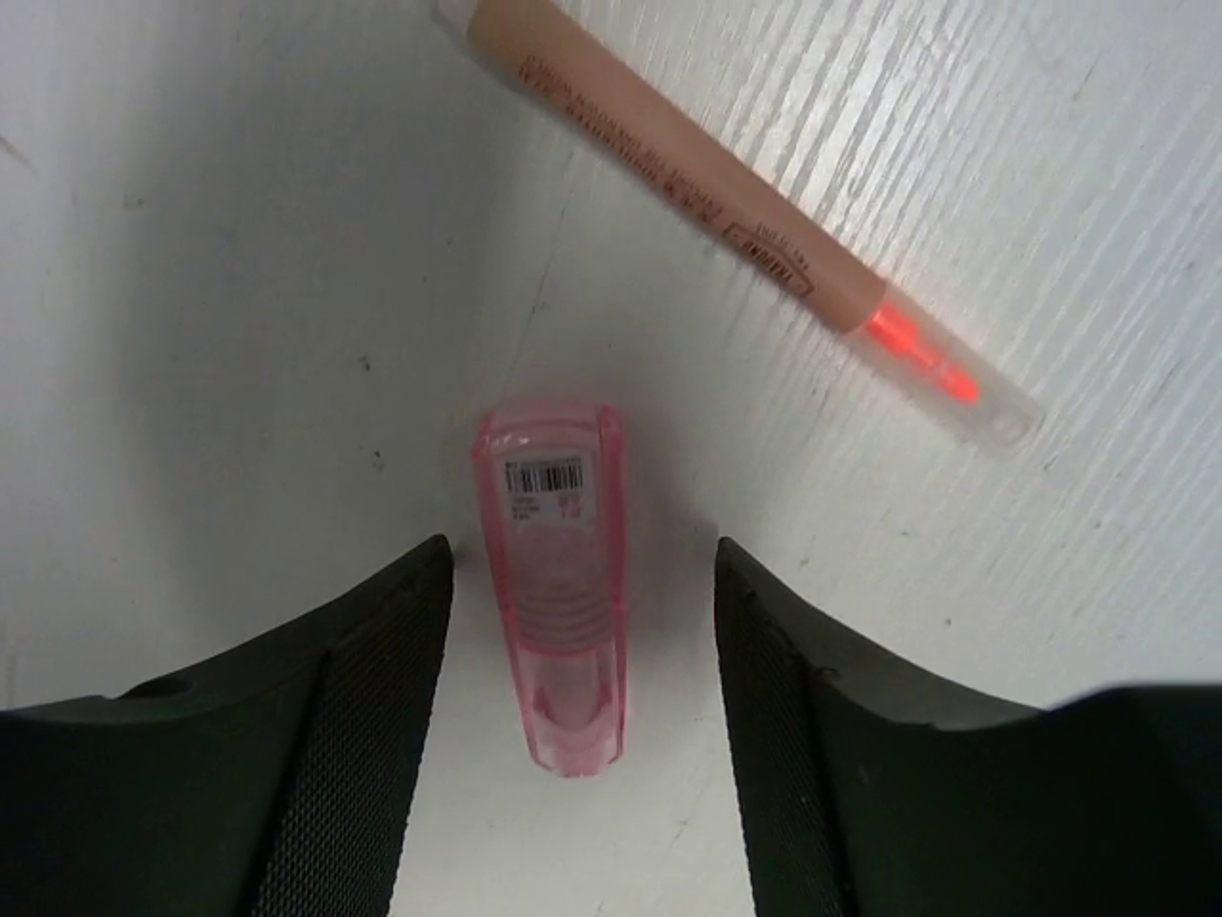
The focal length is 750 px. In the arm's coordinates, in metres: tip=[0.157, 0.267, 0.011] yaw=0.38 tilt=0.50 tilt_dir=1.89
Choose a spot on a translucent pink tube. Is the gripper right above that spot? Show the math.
Translucent pink tube: at (554, 591)
Going straight down, the gripper lands at: (579, 553)
Offset right in the image ~ -0.006 m
Offset up in the image ~ -0.003 m
Image right, in the arm's axes = (cos(yaw), sin(yaw)) = (cos(0.38), sin(0.38)) = (0.929, 0.371)
Image up, in the arm's axes = (-sin(yaw), cos(yaw)) = (-0.371, 0.929)
Move = offset right * image right + offset up * image up = -0.006 * (0.929, 0.371) + (-0.003) * (-0.371, 0.929) = (-0.004, -0.005) m
New position = tip + move = (0.157, 0.267) + (-0.004, -0.005) = (0.153, 0.262) m
Distance to move = sqrt((-0.004)**2 + (-0.005)**2) = 0.006 m
Lined up (within 0.02 m)? 0.006 < 0.02, so yes
